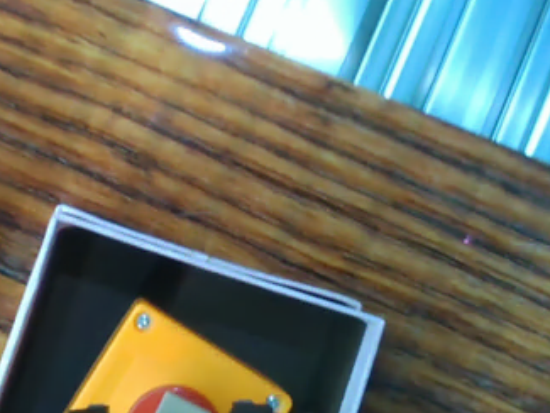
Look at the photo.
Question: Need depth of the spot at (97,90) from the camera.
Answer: 38.7 cm or so.

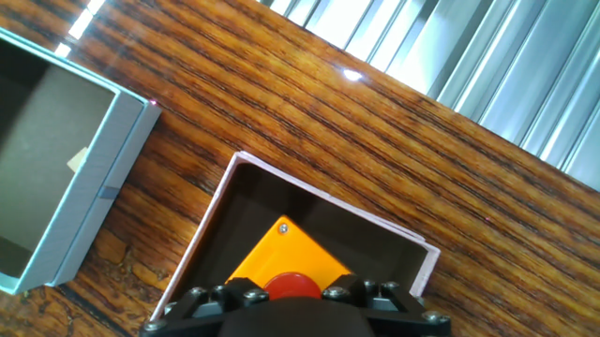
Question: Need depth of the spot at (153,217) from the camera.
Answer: 34.8 cm or so.

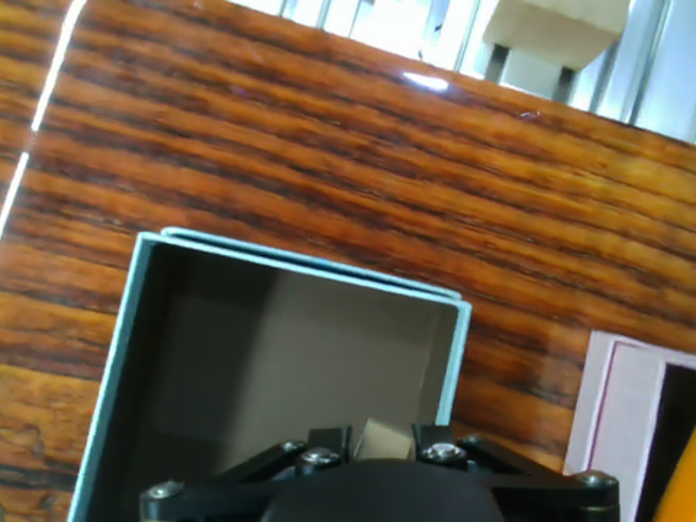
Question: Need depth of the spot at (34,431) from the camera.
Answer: 36.2 cm or so.

